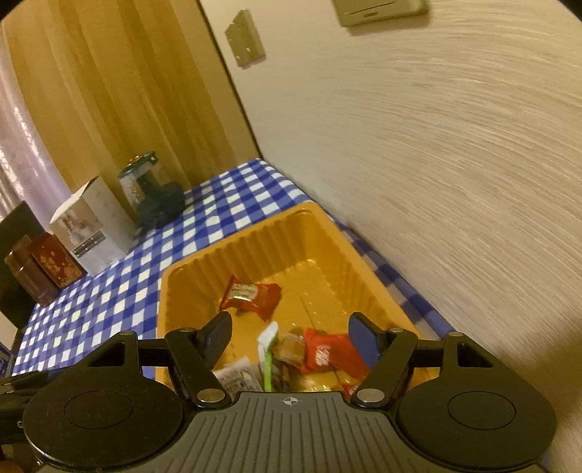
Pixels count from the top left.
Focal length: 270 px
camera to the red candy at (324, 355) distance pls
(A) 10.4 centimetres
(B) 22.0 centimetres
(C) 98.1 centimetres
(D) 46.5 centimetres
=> (B) 22.0 centimetres
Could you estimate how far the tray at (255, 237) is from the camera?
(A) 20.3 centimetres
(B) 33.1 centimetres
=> (B) 33.1 centimetres
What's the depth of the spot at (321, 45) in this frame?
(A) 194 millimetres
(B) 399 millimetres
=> (A) 194 millimetres
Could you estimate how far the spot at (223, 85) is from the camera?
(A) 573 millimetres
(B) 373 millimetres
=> (A) 573 millimetres
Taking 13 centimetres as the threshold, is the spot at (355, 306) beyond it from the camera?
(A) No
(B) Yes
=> (B) Yes
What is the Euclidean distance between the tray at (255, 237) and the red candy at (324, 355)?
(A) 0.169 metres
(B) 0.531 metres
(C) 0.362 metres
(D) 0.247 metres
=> (A) 0.169 metres
